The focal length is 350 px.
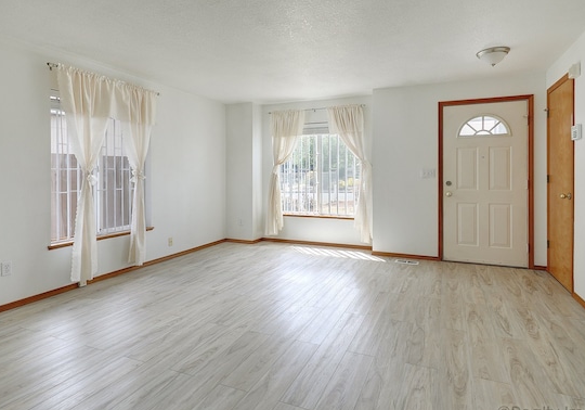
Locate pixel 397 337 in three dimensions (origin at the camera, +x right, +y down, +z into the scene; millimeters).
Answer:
(807, 1018, 2696)

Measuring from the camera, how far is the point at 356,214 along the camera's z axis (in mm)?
5644

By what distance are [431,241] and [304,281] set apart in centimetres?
211

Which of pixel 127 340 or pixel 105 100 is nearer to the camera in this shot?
pixel 127 340

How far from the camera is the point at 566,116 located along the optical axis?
142 inches

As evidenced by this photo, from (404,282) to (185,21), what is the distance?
3.50 m

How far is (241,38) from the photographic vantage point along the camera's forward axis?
3241 millimetres

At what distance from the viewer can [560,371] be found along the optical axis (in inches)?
86.2

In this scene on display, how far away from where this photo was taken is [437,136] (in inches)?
193

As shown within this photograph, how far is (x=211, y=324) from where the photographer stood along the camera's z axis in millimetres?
2993

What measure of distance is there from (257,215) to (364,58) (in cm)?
355

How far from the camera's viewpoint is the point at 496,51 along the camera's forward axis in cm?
346

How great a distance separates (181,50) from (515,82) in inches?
166

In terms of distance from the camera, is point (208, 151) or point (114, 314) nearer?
point (114, 314)

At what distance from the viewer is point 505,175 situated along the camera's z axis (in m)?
4.58

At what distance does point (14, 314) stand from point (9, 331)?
0.44m

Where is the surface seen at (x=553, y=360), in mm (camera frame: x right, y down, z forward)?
(1741, 1035, 2314)

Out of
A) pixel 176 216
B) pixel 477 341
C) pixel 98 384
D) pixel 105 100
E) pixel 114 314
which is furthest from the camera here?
pixel 176 216

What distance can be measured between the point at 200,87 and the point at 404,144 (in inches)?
124

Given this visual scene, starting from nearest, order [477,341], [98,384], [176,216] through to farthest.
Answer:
[98,384], [477,341], [176,216]

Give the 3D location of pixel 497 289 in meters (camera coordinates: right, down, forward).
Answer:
(2.25, 0.92, 3.78)

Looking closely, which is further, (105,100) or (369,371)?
(105,100)

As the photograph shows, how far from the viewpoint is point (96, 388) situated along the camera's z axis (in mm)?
2120
